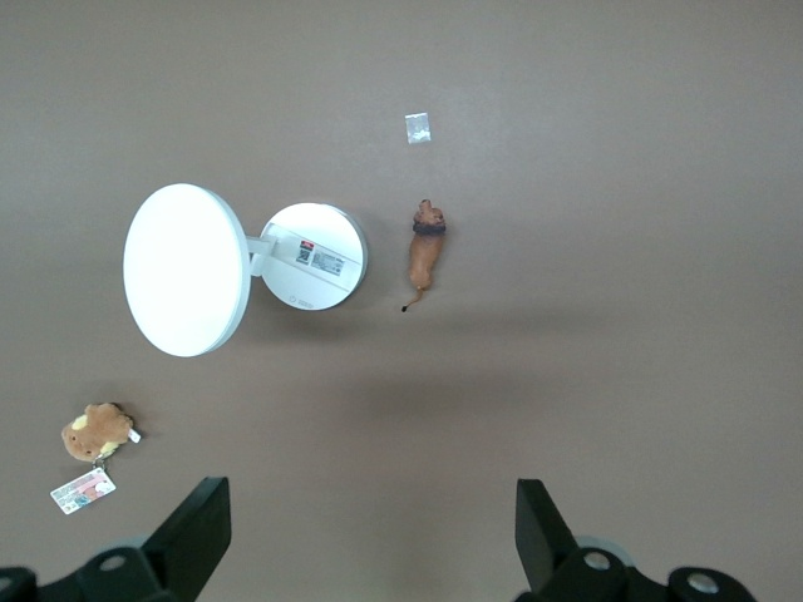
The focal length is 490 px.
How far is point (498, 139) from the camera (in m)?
0.522
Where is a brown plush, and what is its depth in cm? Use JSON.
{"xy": [95, 433], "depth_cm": 59.1}
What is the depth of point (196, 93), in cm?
53.5
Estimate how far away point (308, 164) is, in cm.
54.1
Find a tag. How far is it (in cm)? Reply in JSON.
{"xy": [90, 485], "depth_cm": 63.5}
